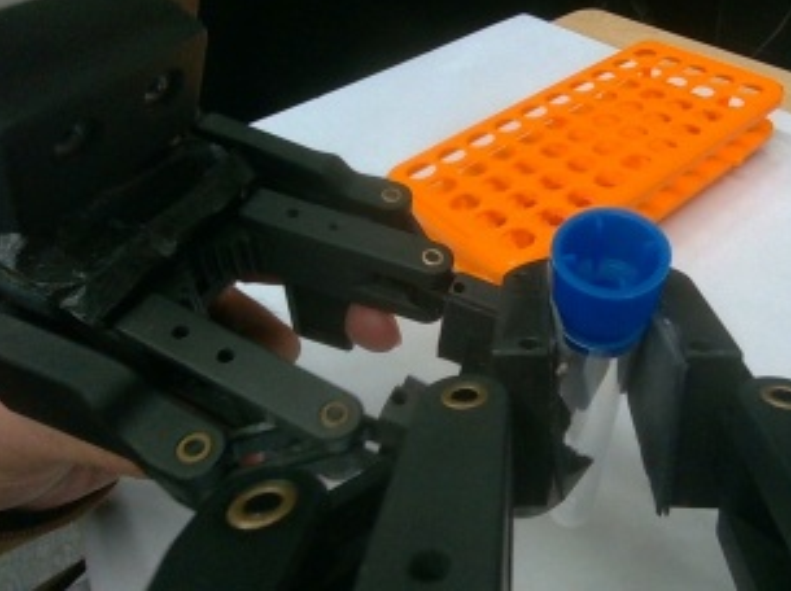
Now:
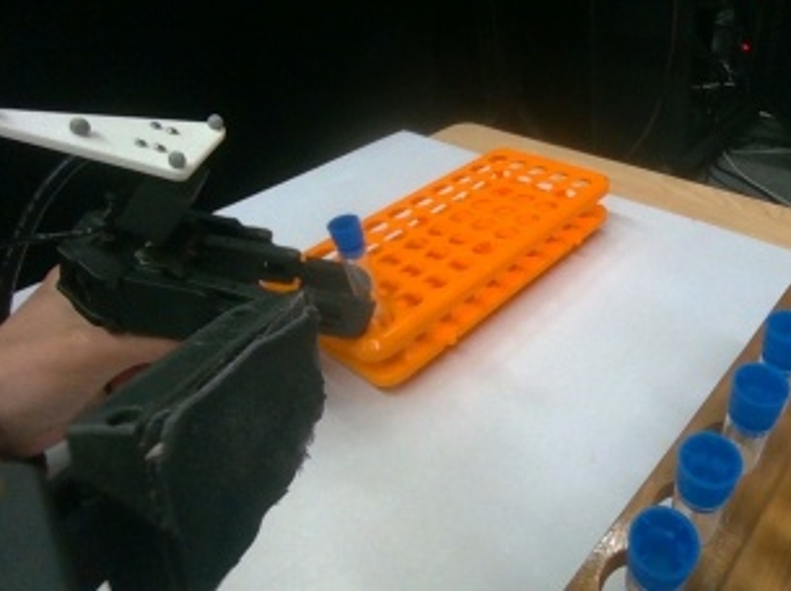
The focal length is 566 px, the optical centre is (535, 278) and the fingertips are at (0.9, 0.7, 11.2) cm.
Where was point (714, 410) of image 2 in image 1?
out of view
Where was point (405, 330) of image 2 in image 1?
[546, 253]
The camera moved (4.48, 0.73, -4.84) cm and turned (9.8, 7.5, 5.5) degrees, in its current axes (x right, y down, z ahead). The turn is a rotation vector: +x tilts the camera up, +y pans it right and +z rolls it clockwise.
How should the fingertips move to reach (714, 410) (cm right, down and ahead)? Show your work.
Same point in image 1: out of view, so can't triangulate
Depth by eye ≈ 20.6 cm
Right of the camera = (x - centre x) × depth / focal length = (714 - 535) × 20.6 / 566 = 6.5 cm
Down from the camera = (y - centre y) × depth / focal length = (410 - 278) × 20.6 / 566 = 4.8 cm
From the fingertips = (right, down, depth) - fingertips = (6.5, 4.8, 20.6) - (0.9, 0.7, 11.2) = (5.6, 4.1, 9.4) cm
Is that point where the fingertips would close? no
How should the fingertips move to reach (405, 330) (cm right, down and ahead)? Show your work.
Same point in image 1: (546, 253)
Lens distortion: small
Without the rotation = (546, 253) rotated by (-9.8, -7.5, -5.5) degrees = (474, 353)
Parallax in x = 474 - 405 = 69 px
Pixels from centre = 474 - 535 = -61 px
Depth = (focal length × move right - pixels from centre × move ahead) / parallax = (566 × 4.48 - (-61) × (-4.84)) / 69 = (2535.68 - 295.24) / 69 = 2240.44 / 69 = 32.5 cm
Right of the camera = (x - centre x) × depth / focal length = (405 - 535) × 32.5 / 566 = -7.5 cm
Down from the camera = (y - centre y) × depth / focal length = (330 - 278) × 32.5 / 566 = 3.0 cm
From the fingertips = (right, down, depth) - fingertips = (-7.5, 3.0, 32.5) - (0.9, 0.7, 11.2) = (-8.4, 2.3, 21.3) cm
Is that point where the fingertips would close? no
